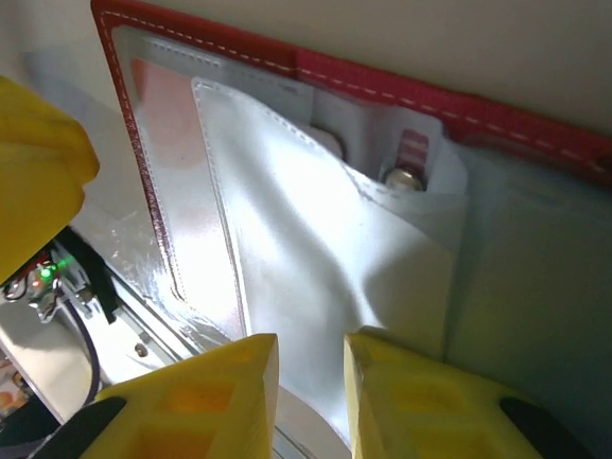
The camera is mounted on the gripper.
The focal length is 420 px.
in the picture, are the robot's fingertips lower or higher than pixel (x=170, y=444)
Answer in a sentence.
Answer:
In the picture, the robot's fingertips appear higher than pixel (x=170, y=444).
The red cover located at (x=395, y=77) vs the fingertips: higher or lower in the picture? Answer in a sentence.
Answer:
In the picture, the red cover located at (x=395, y=77) appears higher than the fingertips.
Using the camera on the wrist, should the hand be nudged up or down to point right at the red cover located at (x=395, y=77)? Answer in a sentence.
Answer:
It has to go up to point at the red cover located at (x=395, y=77).
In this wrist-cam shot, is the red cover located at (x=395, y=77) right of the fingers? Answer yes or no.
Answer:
yes
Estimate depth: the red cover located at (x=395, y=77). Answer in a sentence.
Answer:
The depth is 5.8 cm.
